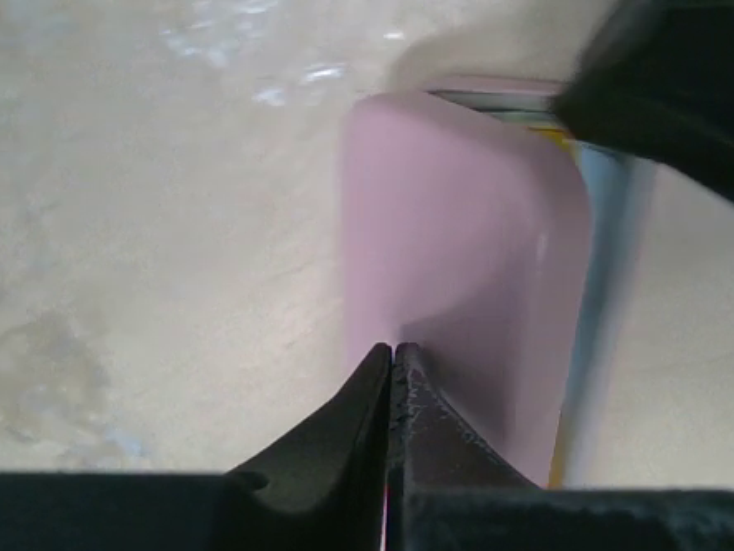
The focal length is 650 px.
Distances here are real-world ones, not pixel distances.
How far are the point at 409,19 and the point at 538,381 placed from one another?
3.78 inches

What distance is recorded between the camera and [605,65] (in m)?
0.124

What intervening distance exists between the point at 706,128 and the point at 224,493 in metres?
0.113

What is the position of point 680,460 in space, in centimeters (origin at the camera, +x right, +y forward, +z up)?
(10.9, 21.6, -6.5)

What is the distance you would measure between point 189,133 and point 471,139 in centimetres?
10.5

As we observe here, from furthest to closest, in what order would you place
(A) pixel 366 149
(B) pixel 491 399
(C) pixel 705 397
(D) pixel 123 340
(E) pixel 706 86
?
1. (D) pixel 123 340
2. (C) pixel 705 397
3. (A) pixel 366 149
4. (B) pixel 491 399
5. (E) pixel 706 86

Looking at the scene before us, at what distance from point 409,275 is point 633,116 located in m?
0.059

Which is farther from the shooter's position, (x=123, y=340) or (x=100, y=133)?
(x=123, y=340)

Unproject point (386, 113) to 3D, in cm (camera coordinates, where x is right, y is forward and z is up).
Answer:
(0.4, 14.5, 3.7)

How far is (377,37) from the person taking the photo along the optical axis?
0.167m

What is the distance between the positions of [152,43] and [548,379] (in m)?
0.140

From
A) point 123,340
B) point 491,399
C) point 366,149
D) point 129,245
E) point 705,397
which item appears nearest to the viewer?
point 491,399

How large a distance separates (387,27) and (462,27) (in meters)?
0.019

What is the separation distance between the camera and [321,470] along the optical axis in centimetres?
7.9

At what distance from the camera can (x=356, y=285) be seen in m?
0.169

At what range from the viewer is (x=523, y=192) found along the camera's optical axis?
0.113 m

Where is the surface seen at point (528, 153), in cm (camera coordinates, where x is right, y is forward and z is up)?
(3.0, 11.6, 2.3)

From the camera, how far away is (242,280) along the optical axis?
0.725 ft

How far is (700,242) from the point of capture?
17.3 cm

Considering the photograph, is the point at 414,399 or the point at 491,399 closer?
the point at 414,399

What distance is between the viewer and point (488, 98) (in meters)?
0.165

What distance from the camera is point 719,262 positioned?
17.5 cm

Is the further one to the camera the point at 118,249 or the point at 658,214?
the point at 118,249
